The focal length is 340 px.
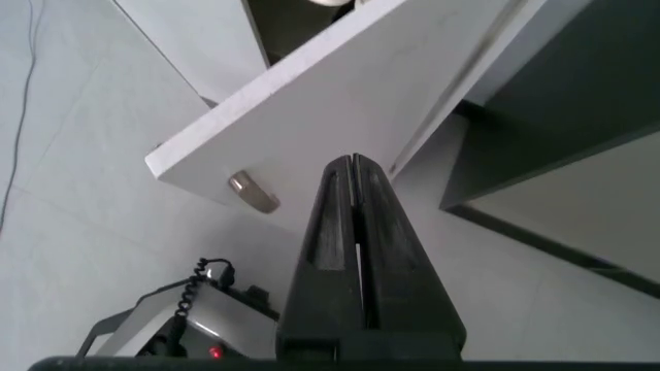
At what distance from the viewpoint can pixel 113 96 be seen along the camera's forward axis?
1057mm

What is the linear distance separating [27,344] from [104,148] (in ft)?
2.104

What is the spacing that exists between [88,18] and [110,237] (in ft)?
2.376

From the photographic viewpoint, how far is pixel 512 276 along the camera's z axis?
96.3 cm

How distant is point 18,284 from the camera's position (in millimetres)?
1041

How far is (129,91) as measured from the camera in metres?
1.054

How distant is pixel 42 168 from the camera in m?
1.071

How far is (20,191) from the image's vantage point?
3.518 feet

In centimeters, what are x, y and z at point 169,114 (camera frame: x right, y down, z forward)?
(-48.4, -21.4, 103.1)

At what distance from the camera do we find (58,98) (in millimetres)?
1078

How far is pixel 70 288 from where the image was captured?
1.036m

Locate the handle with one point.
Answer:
(253, 193)

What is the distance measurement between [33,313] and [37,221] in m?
0.285

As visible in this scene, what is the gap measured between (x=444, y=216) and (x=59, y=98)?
1.277 meters

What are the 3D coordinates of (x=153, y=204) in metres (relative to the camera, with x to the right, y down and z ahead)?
(-0.534, 0.062, 1.030)
